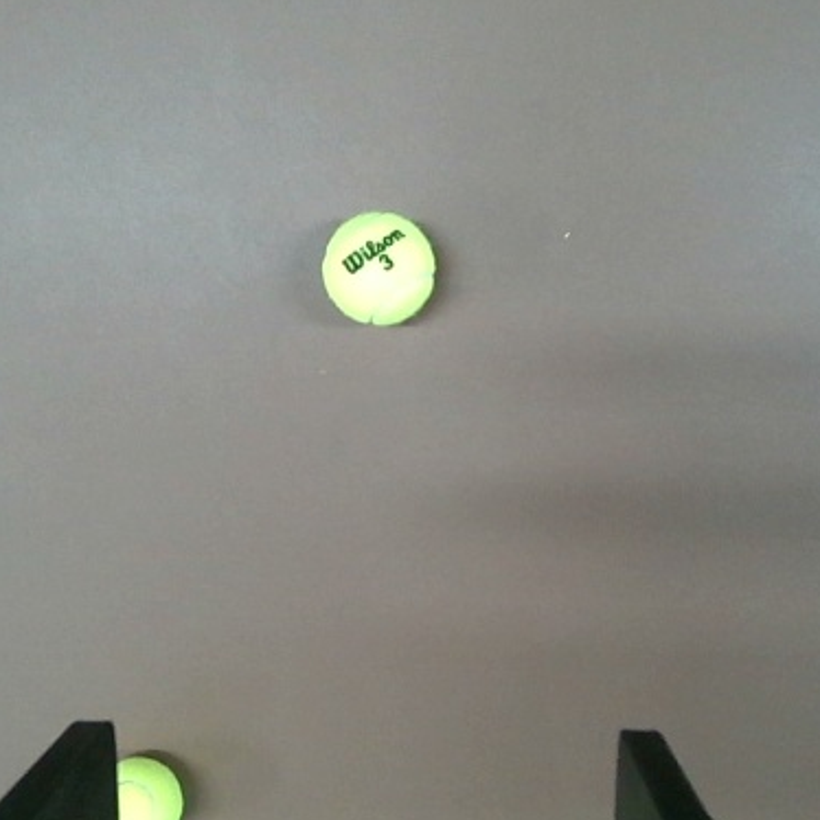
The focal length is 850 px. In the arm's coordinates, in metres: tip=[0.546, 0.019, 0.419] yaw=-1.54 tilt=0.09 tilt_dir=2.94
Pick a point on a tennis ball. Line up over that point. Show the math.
Tennis ball: at (378, 266)
Going straight down, the gripper lands at: (419, 438)
Gap right in the image: about -0.021 m
Gap up in the image: about 0.112 m
Image right, in the arm's axes = (cos(yaw), sin(yaw)) = (cos(-1.54), sin(-1.54)) = (0.031, -1.000)
Image up, in the arm's axes = (-sin(yaw), cos(yaw)) = (1.000, 0.031)
Move = gap right * image right + gap up * image up = -0.021 * (0.031, -1.000) + 0.112 * (1.000, 0.031) = (0.111, 0.024) m
Target = tip + move = (0.546, 0.019) + (0.111, 0.024) = (0.657, 0.043) m
Length of the move = sqrt(0.111^2 + 0.024^2) = 0.114 m
Lined up to begin with (within 0.02 m)? 0.114 >= 0.02, so no
